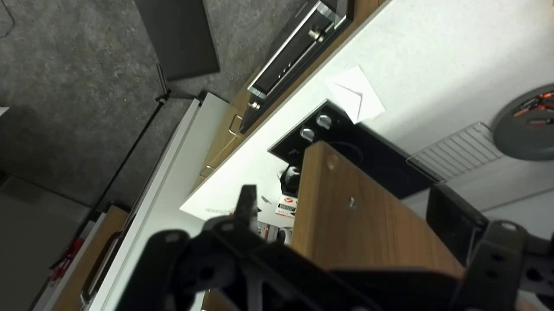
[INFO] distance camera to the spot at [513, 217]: 32 in
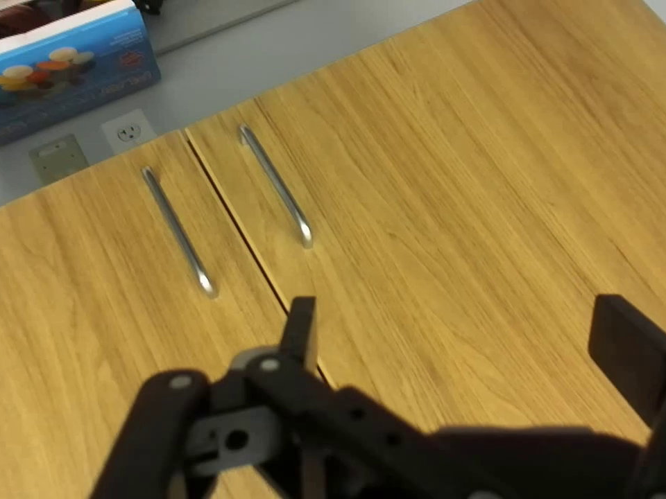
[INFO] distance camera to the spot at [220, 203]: 15 in
